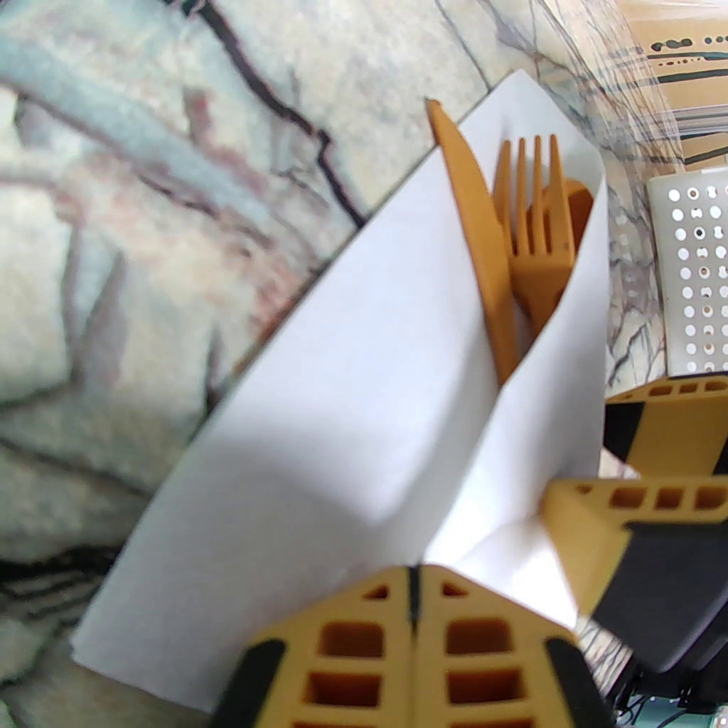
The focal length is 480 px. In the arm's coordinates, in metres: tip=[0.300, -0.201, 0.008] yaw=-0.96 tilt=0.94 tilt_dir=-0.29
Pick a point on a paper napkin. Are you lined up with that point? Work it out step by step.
Paper napkin: at (341, 397)
Spot straight below the gripper: (382, 566)
Gap right in the picture: about -0.010 m
Gap up in the picture: about 0.036 m
Picture right, in the arm's axes = (cos(yaw), sin(yaw)) = (cos(-0.96), sin(-0.96)) = (0.574, -0.819)
Picture up, in the arm's axes = (-sin(yaw), cos(yaw)) = (0.819, 0.574)
Move = gap right * picture right + gap up * picture up = -0.010 * (0.574, -0.819) + 0.036 * (0.819, 0.574) = (0.024, 0.029) m
Target = tip + move = (0.300, -0.201) + (0.024, 0.029) = (0.324, -0.172) m
Length of the move = sqrt(0.024^2 + 0.029^2) = 0.038 m
Lined up (within 0.02 m)? 0.038 >= 0.02, so no
